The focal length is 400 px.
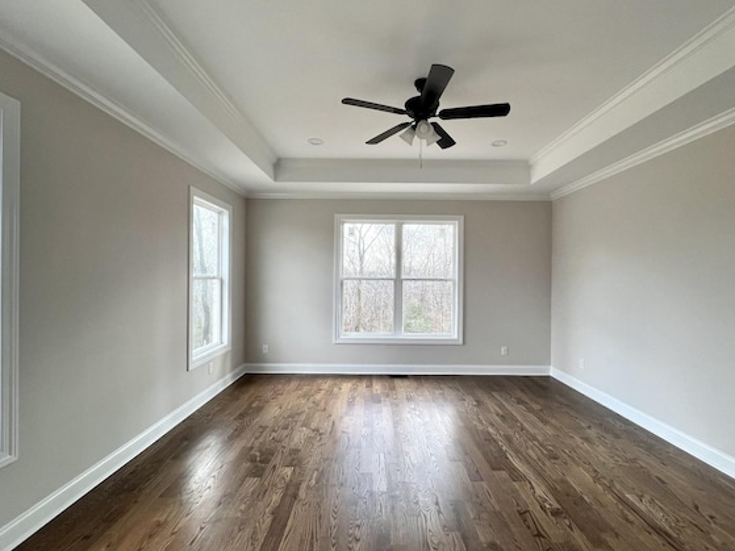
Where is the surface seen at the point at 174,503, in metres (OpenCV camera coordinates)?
(-1.14, 1.34, 2.40)

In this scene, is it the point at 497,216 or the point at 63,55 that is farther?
the point at 497,216

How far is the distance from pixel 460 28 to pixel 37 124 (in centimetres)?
232

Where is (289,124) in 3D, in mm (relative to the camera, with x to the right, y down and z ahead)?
(-710, -1388, 3715)

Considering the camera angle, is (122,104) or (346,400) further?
(346,400)

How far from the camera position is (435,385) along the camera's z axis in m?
5.02

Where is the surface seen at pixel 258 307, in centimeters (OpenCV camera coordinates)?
(-149, 43, 553)

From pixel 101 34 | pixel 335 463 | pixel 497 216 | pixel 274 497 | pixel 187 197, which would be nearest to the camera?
pixel 101 34

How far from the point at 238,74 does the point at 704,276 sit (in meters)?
3.72

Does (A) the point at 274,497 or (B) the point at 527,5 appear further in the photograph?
(A) the point at 274,497

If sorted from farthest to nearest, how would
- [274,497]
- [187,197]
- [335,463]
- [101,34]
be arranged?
[187,197] > [335,463] > [274,497] > [101,34]

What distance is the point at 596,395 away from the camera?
4.46m

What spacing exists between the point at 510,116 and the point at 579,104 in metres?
0.53

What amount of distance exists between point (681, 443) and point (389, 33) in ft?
12.3

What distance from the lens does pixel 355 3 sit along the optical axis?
205 cm

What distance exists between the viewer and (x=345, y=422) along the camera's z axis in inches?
146

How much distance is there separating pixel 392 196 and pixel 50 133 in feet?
12.7

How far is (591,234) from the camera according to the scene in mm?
4594

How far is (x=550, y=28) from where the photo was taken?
2.21 meters

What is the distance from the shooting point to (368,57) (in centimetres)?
254

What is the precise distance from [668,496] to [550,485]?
70 centimetres

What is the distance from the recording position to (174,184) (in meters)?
3.60

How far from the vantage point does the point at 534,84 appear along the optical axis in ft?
9.42
